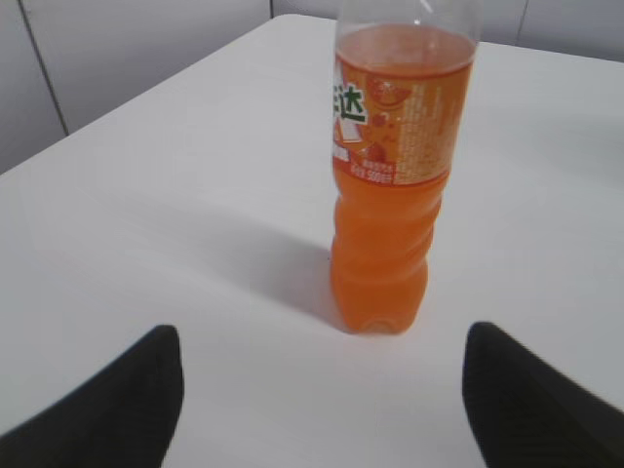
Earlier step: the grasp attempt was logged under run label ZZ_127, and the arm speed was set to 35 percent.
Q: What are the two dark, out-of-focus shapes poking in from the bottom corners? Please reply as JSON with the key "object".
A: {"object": "gripper fingers"}
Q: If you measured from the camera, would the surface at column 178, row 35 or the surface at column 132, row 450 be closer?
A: The surface at column 132, row 450
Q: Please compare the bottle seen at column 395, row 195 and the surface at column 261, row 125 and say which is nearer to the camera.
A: The bottle seen at column 395, row 195
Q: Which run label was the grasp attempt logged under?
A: ZZ_127
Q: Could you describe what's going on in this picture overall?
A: A plastic bottle of orange-coloured drink stands upright on a plain white surface, with its top cut off by the edge of the photo. Two dark, blurry gripper fingers reach in from the bottom corners, one on either side, and the gap between them is empty.
